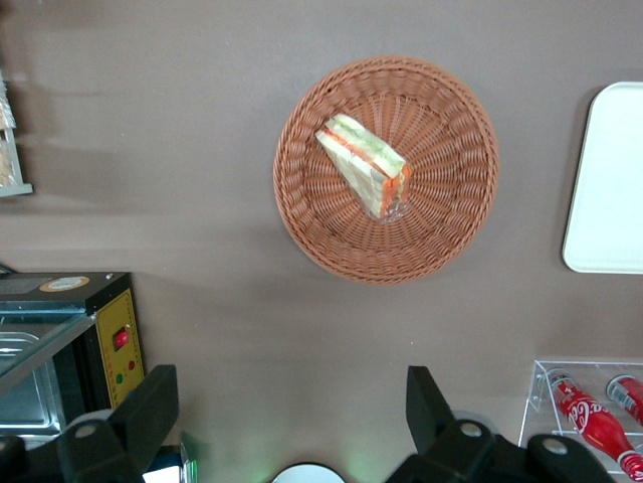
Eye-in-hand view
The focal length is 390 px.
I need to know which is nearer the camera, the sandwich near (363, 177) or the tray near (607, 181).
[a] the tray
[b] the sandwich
[b] the sandwich
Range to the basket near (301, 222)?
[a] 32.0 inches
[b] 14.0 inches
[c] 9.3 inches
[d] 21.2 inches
[d] 21.2 inches
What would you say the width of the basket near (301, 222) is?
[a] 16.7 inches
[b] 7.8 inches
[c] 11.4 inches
[c] 11.4 inches
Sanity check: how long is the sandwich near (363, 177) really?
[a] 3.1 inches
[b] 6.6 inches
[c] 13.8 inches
[b] 6.6 inches
